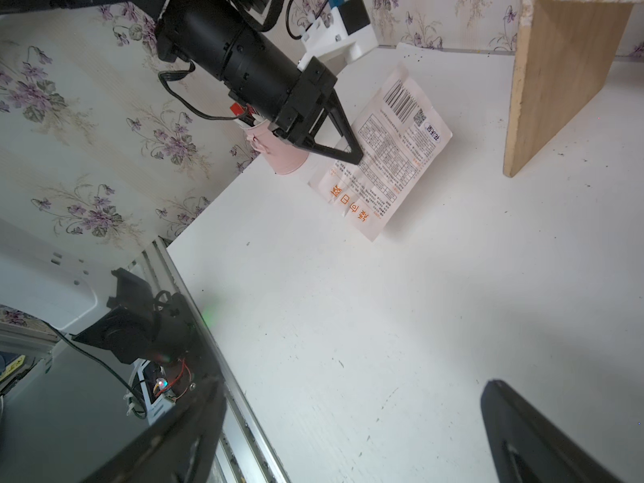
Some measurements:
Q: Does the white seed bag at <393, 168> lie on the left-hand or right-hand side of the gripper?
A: right
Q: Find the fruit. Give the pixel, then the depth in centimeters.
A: fruit not visible
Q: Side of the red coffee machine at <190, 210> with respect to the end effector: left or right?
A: not in the image
